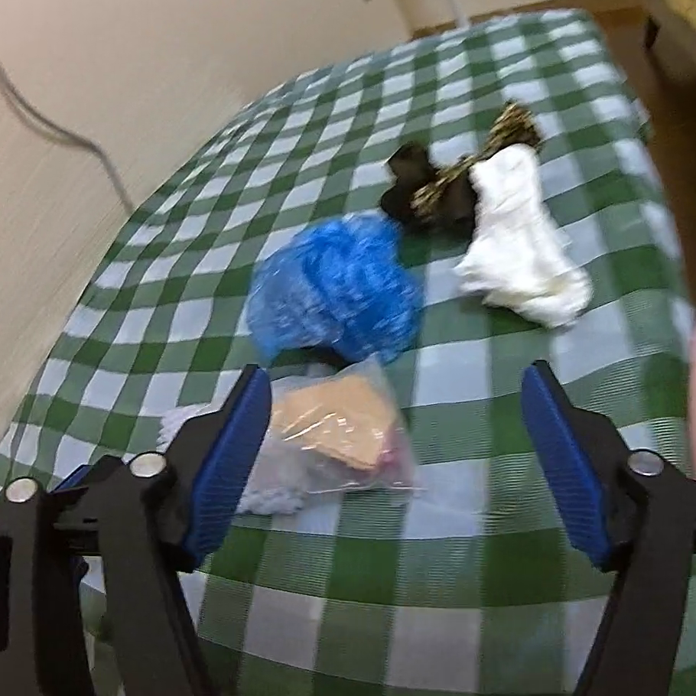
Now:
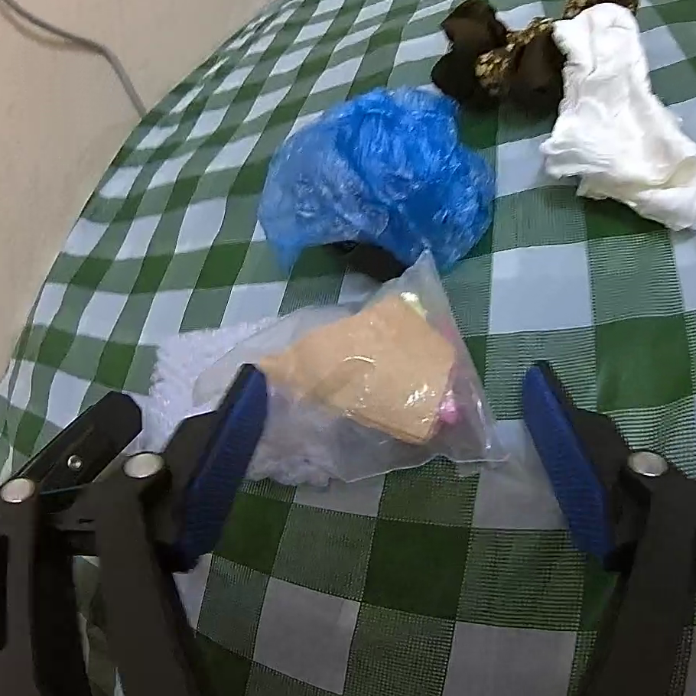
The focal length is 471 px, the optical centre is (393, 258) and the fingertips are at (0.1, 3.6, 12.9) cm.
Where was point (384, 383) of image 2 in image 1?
[343, 429]
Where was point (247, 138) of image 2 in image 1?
[227, 246]
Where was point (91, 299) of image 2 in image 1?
[93, 376]
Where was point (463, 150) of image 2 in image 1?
[401, 270]
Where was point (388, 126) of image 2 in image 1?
[343, 254]
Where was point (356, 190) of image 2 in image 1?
[319, 307]
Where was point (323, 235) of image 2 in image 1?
[294, 341]
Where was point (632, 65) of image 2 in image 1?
[528, 200]
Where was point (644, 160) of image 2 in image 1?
[530, 276]
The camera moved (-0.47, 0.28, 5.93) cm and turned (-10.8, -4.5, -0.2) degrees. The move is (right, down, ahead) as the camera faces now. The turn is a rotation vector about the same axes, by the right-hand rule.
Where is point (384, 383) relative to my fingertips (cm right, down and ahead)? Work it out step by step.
Match in image 1: (343, 429)
Lens distortion: too large to triangulate
Depth ≈ 11.6 cm
Right of the camera = (x - centre x) × depth / focal length = (384 - 393) × 11.6 / 471 = -0.2 cm
Down from the camera = (y - centre y) × depth / focal length = (383 - 258) × 11.6 / 471 = 3.1 cm
From the fingertips = (right, down, depth) - fingertips = (-0.2, 3.1, 11.6) - (0.1, 3.6, 12.9) = (-0.3, -0.5, -1.3) cm
Would the fingertips close on that exact spot? yes
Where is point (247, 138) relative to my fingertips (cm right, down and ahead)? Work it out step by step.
Match in image 1: (227, 246)
Lens distortion: small
Without the rotation = (227, 246) rotated by (10.8, 4.5, 0.2) degrees = (265, 156)
Disparity in x = 265 - 247 = 18 px
Pixels from centre = 265 - 393 = -128 px
Depth = (focal length × move right - pixels from centre × move ahead) / disparity = (471 × (-0.47) - (-128) × 5.93) / 18 = (-221.37 - (-759.04)) / 18 = 537.67 / 18 = 29.9 cm
Right of the camera ≈ -9.8 cm
Down from the camera ≈ -8.0 cm
From the fingertips = (right, down, depth) - fingertips = (-9.8, -8.0, 29.9) - (0.1, 3.6, 12.9) = (-9.9, -11.6, 17.0) cm
Would the fingertips close on that exact spot? no
